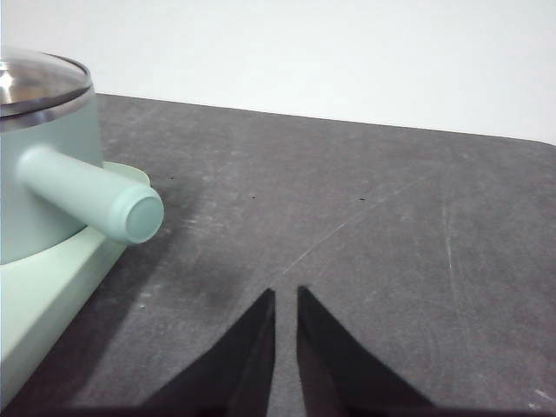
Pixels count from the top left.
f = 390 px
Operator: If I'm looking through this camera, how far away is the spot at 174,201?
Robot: The spot at 174,201 appears at a camera distance of 42.2 cm.
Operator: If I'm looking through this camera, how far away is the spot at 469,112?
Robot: The spot at 469,112 appears at a camera distance of 68.1 cm.
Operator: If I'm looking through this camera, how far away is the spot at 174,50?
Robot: The spot at 174,50 appears at a camera distance of 68.5 cm.
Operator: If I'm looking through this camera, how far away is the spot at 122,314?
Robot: The spot at 122,314 appears at a camera distance of 28.1 cm.
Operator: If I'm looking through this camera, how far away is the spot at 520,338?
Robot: The spot at 520,338 appears at a camera distance of 29.3 cm.
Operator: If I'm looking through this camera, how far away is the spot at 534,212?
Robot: The spot at 534,212 appears at a camera distance of 46.7 cm.
